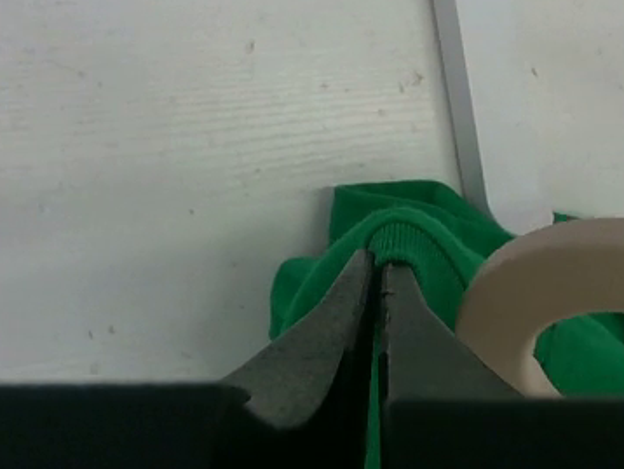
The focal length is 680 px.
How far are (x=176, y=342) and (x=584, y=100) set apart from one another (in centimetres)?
21.8

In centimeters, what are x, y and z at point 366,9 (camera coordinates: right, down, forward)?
(2.4, -9.9, 29.1)

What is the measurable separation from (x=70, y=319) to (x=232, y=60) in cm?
12.0

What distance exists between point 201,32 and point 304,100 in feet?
0.163

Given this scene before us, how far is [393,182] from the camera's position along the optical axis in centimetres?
29.4

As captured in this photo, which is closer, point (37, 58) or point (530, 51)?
point (37, 58)

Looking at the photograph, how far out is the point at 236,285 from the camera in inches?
11.49

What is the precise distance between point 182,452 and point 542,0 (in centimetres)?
31.6

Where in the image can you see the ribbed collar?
(417, 229)

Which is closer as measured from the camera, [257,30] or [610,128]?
[257,30]

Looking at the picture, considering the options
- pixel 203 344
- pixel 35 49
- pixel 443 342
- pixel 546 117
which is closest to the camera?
pixel 443 342

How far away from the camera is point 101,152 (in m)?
0.277

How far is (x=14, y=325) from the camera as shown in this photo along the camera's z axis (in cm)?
27.7

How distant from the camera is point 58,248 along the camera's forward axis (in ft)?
0.910

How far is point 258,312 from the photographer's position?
11.60 inches

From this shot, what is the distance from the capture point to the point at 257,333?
0.295 metres

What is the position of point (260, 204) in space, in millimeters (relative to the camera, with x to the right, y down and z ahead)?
(-21, -13, 291)

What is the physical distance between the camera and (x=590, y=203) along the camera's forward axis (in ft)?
1.055
